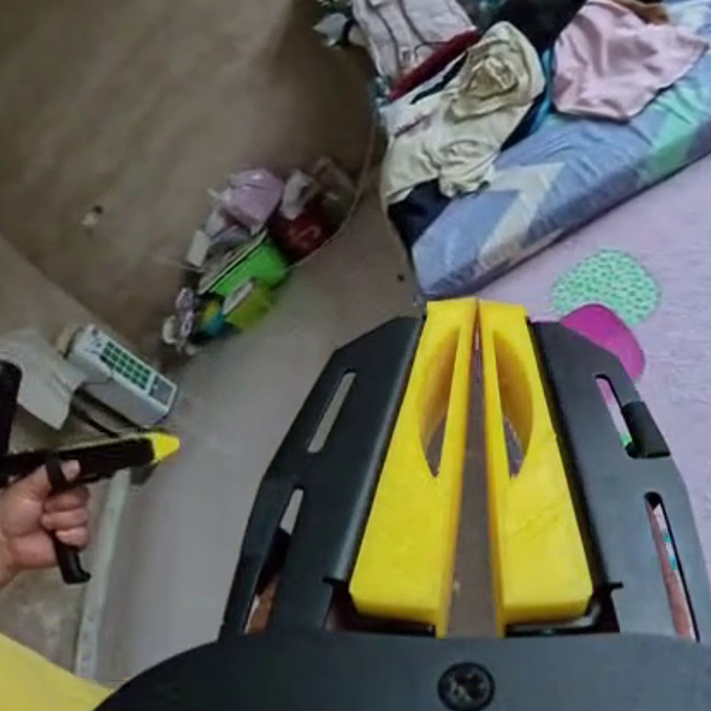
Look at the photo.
<question>Is the surface at (135,412) nearer than 4.2 meters to the camera or not?</question>
<answer>Yes.</answer>
<question>What distance separates the surface at (186,159) from the camera, in m?</question>
<answer>It's about 2.47 meters away.</answer>
<question>What's the z-distance of the surface at (291,284) from the camera, in m?</question>
<answer>2.85 meters.</answer>
<question>Answer this for the image: the surface at (183,9) closer to the camera than the surface at (491,274)?</question>
<answer>No.</answer>
<question>Quick one: depth of the surface at (384,522), in m?</question>
<answer>I'd estimate 0.07 meters.</answer>
